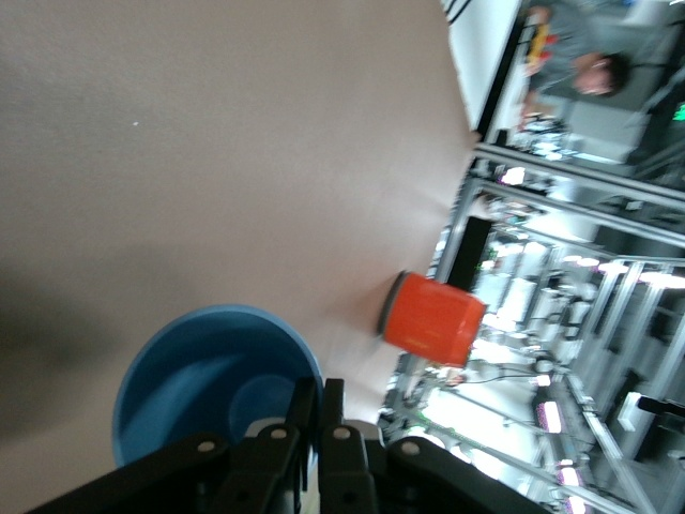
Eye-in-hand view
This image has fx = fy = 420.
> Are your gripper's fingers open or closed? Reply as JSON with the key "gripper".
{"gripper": "closed"}
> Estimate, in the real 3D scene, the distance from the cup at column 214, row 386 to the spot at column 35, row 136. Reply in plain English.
Best guess: 13.3 centimeters.
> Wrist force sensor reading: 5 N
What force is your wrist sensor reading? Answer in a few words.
It reads 5 N.
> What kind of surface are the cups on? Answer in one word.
Table
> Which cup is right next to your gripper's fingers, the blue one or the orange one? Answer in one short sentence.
The blue cup is right next to the gripper's fingers.
